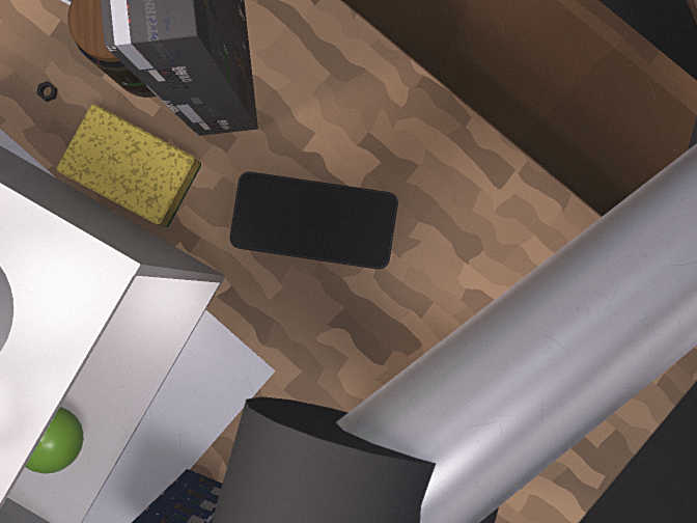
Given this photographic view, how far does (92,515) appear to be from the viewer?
2.643 ft

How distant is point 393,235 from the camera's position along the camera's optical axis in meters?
0.811

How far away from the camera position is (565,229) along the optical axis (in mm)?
808

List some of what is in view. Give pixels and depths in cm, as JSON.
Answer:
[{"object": "sponge", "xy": [129, 166], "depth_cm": 78.2}, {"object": "phone", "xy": [313, 220], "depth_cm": 80.5}]

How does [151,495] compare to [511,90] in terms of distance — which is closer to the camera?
[151,495]

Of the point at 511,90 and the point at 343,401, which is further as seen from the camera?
the point at 511,90

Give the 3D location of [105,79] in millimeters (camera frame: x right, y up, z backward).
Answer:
(-233, 175, -823)

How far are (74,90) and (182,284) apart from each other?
0.215 meters

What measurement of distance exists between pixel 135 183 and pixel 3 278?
0.293 metres

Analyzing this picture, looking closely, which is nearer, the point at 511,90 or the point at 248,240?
the point at 248,240

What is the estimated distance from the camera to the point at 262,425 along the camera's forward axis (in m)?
0.312

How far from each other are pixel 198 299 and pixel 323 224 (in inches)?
5.37

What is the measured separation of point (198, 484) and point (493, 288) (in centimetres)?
32.5

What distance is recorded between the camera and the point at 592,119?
2.632ft

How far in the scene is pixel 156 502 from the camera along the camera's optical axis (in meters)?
0.676

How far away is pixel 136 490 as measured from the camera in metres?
0.806

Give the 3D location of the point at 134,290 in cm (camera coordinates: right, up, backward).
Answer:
(-20.1, -2.7, -80.6)

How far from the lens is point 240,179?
808mm
